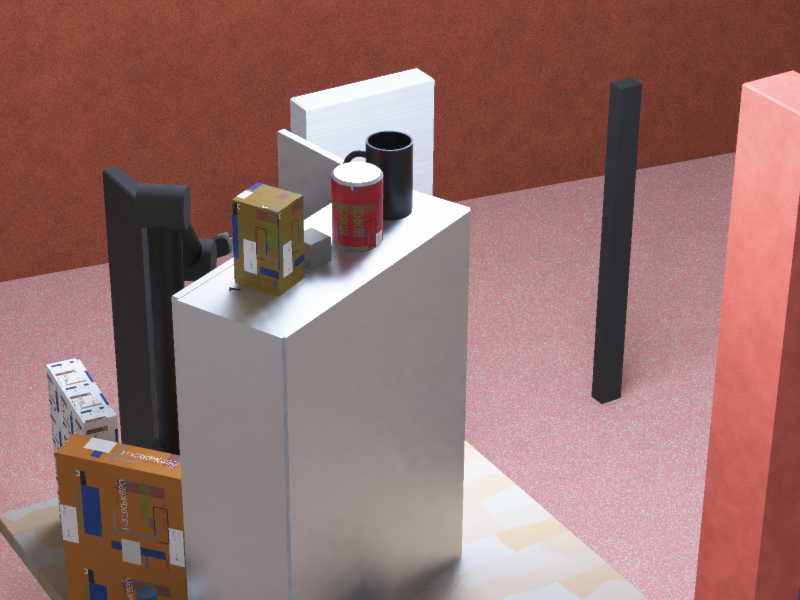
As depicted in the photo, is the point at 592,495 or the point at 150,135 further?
the point at 150,135

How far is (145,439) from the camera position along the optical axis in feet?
14.757

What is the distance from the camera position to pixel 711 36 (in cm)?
654.5

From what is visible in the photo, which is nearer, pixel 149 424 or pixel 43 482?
pixel 149 424

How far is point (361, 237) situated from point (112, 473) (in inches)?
21.09

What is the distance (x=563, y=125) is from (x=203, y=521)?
365.1 centimetres

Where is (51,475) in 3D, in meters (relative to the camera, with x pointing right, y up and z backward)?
(-0.857, -0.431, -5.157)

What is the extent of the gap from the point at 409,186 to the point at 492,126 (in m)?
3.353

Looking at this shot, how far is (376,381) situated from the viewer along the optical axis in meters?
3.021

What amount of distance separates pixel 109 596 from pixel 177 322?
58.1 centimetres

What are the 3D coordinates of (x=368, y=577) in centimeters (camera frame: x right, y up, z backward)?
(-4.8, -42.0, -317.2)

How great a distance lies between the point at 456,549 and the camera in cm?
339.9

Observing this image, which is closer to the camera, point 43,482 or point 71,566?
point 71,566

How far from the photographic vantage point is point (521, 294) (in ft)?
19.568

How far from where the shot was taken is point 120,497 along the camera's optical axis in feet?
10.350

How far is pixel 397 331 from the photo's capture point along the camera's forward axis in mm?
3031

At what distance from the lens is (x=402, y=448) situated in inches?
123.85

